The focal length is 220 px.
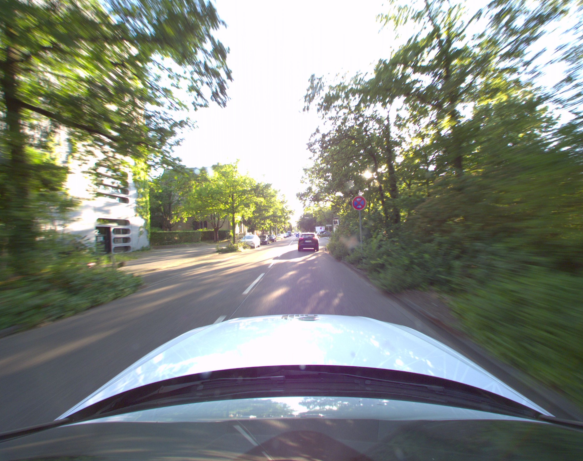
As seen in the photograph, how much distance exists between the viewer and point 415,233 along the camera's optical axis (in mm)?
6614

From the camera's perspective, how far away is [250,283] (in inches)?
265

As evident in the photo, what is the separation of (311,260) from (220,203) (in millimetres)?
13924

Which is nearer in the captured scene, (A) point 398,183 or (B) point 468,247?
(B) point 468,247

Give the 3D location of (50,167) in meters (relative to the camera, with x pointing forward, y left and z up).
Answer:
(6.35, 6.73, 1.74)

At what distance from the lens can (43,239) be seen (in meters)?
5.71

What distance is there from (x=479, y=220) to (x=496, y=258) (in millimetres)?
1578

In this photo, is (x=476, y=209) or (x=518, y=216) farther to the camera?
(x=476, y=209)

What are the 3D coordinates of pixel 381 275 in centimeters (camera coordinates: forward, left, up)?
(565, -232, -113)

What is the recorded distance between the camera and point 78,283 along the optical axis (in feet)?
18.5

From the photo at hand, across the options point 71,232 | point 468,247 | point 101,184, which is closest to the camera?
point 468,247

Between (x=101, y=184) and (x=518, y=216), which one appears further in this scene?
(x=101, y=184)

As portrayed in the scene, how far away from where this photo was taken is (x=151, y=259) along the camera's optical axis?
1526 centimetres

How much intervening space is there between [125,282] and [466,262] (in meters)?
8.57

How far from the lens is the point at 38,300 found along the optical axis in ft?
14.9

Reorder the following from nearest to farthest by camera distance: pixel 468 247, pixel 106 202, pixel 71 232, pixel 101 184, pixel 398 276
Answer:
pixel 468 247 < pixel 398 276 < pixel 71 232 < pixel 101 184 < pixel 106 202

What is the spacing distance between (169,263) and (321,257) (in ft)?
28.2

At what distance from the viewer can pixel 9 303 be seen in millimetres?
4230

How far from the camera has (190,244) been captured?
30601 millimetres

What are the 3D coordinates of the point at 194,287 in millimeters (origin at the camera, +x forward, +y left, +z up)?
(6683, 2895, -1669)

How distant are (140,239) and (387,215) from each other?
2175cm

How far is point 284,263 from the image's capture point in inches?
445

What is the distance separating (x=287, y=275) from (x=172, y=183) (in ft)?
24.8
